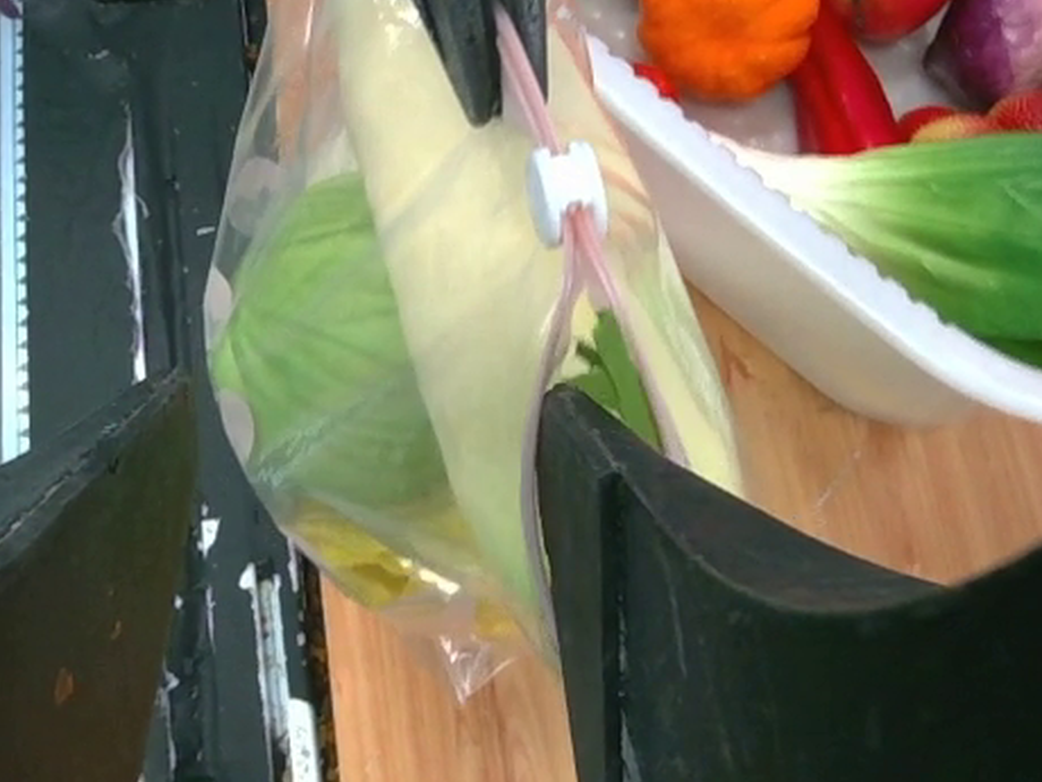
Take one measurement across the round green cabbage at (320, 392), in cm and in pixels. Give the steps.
Real size ~ 8.0 cm
Opposite edges: (272, 227), (354, 510)
Size in pixels = sqrt((354 - 272)**2 + (510 - 227)**2) = 295 px
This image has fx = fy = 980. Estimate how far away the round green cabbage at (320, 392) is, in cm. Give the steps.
Distance from the camera = focal length * real size / size in pixels = 980 * 8.0 / 295 = 26.6 cm
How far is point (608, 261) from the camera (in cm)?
15.4
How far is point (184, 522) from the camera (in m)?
0.138
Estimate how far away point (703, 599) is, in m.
0.066
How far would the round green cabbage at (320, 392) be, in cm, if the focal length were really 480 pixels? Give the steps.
Distance from the camera = focal length * real size / size in pixels = 480 * 8.0 / 295 = 13.0 cm
